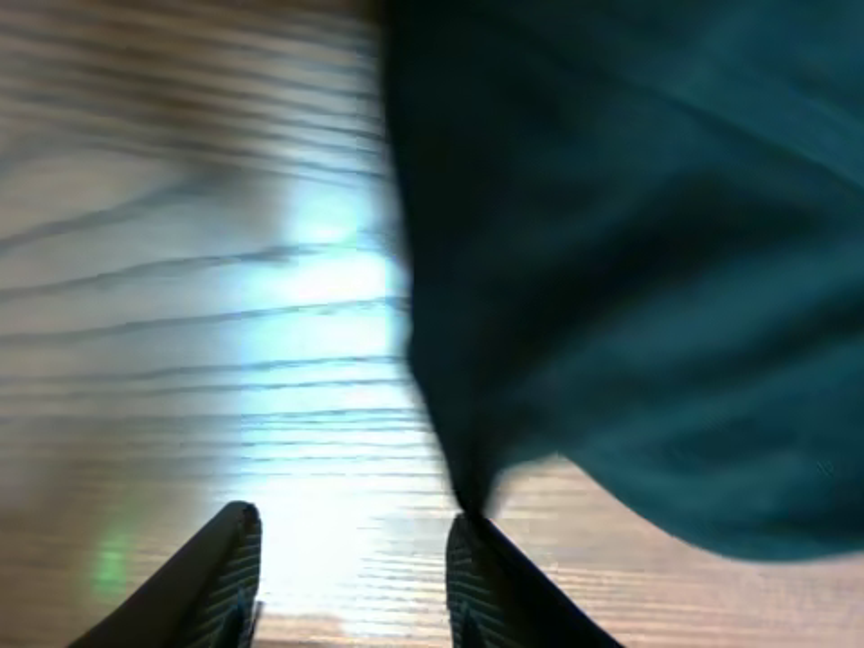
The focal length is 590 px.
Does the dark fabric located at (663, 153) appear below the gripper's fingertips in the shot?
no
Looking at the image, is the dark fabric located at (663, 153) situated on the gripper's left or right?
right
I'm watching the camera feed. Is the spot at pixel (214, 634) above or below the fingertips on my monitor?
below
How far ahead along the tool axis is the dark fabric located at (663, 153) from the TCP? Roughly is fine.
roughly 4cm
